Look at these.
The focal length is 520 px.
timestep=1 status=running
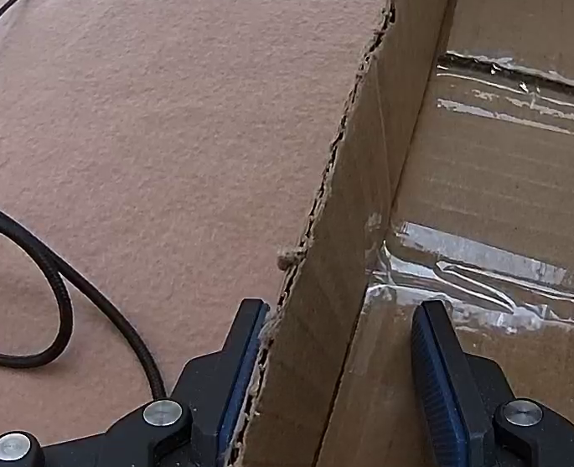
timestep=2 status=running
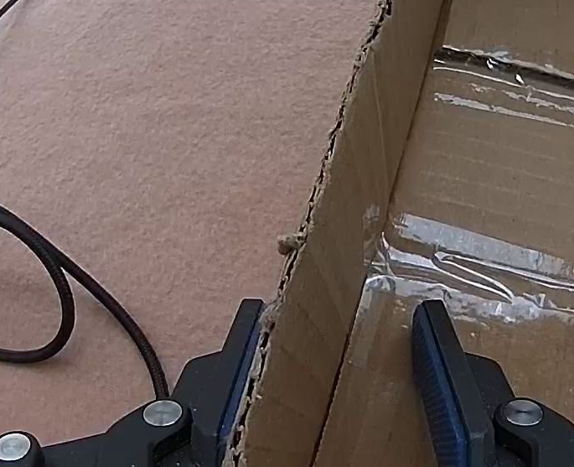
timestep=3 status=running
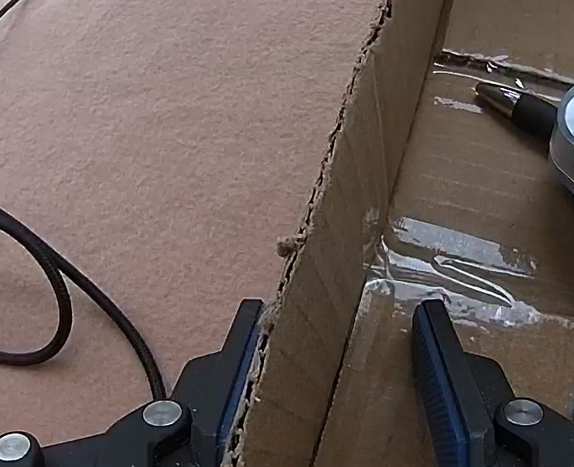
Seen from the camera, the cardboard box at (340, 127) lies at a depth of 0.09 metres.
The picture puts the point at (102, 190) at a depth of 0.17 metres.
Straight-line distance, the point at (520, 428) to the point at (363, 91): 0.07 metres.
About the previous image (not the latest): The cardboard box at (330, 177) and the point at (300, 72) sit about 0.10 metres from each other.
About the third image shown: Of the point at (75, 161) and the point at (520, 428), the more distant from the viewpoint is the point at (75, 161).
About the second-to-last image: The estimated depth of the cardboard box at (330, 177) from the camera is 0.09 metres.
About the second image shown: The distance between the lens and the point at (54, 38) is 0.21 metres.
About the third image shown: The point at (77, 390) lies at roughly 0.14 metres from the camera.
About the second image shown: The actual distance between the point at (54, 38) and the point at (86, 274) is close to 0.13 metres.
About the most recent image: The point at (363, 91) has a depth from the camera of 0.10 metres.
